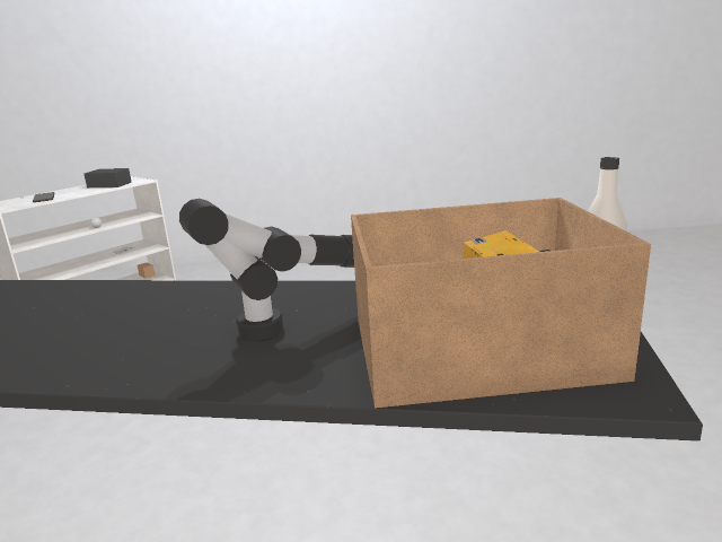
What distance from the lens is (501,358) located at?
2.692ft

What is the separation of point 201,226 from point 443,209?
0.437 m

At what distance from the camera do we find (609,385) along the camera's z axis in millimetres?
848

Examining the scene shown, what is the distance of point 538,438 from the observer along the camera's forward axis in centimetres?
182.8

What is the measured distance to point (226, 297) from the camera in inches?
50.32

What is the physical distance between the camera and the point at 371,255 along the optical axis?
1.058 m

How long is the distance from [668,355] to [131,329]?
6.779 ft

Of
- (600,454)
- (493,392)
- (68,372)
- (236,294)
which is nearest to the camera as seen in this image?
(493,392)

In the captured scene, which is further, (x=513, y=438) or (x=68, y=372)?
(x=513, y=438)

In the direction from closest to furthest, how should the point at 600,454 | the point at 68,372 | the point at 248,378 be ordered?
the point at 248,378 < the point at 68,372 < the point at 600,454

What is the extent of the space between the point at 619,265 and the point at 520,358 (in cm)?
19.1

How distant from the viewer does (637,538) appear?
143.4cm

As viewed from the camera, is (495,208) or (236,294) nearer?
(495,208)

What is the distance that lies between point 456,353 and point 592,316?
0.673 feet

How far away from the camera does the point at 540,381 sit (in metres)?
0.840

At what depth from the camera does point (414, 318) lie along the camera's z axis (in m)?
0.786

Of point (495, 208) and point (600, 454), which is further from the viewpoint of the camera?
point (600, 454)

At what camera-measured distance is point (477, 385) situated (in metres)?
0.833

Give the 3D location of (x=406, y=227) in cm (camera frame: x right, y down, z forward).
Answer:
(8.5, -8.1, 104.5)

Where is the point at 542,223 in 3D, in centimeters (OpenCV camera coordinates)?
(34.5, -9.1, 106.5)

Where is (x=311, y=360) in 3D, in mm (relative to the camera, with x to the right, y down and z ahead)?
(-86, 157, 977)

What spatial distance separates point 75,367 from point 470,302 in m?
0.719

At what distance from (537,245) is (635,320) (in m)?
0.295
